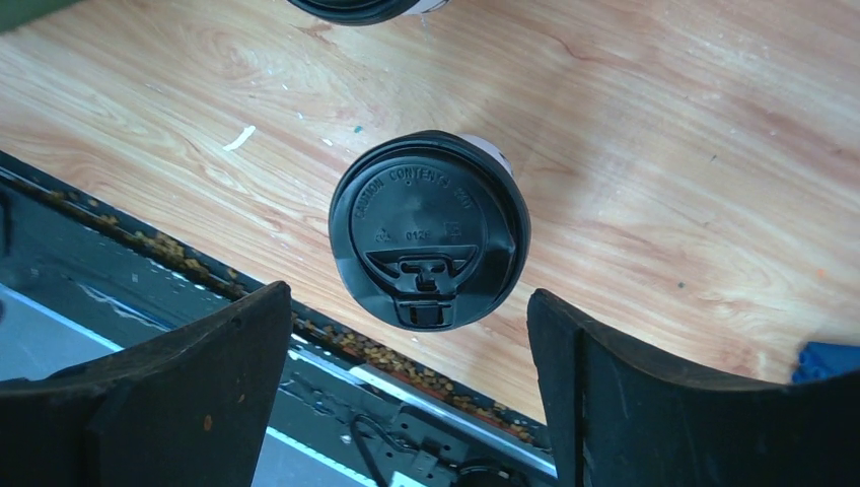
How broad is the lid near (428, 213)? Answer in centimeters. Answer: 8.6
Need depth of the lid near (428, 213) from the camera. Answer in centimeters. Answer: 17.9
